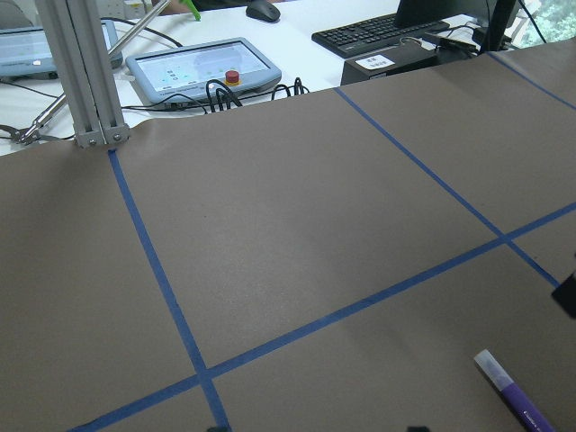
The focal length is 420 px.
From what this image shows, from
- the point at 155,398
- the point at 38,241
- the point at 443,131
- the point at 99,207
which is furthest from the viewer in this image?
the point at 443,131

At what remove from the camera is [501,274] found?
486 millimetres

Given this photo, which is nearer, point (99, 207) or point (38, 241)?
point (38, 241)

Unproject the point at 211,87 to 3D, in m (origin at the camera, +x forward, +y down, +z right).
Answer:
(0.878, -0.274, -0.160)

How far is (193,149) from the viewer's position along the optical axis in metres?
0.600

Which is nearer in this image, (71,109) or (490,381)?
(490,381)

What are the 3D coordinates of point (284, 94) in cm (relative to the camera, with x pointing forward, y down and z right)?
(86.3, -25.4, -0.7)

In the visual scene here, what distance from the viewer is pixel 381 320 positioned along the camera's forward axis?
43.0 cm

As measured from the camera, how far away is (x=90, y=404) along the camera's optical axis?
1.150 ft

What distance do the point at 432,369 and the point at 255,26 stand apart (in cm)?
106.8

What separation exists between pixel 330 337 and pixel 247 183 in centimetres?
24.1

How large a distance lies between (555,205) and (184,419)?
1.789ft

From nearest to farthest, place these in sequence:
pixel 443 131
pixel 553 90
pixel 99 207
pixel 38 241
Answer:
pixel 38 241
pixel 99 207
pixel 443 131
pixel 553 90

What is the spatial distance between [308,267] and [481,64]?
2.226 feet

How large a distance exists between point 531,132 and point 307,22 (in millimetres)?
763

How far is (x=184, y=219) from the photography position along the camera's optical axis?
50.6 centimetres

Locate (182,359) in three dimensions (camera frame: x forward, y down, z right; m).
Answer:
(0.384, 0.130, -0.097)

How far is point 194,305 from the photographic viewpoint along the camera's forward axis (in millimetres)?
424

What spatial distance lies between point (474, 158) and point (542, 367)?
1.101 ft

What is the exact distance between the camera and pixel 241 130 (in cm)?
64.4

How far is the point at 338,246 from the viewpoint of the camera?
49.5 centimetres

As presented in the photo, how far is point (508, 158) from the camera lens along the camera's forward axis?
64.8cm

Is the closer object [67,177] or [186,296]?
[186,296]
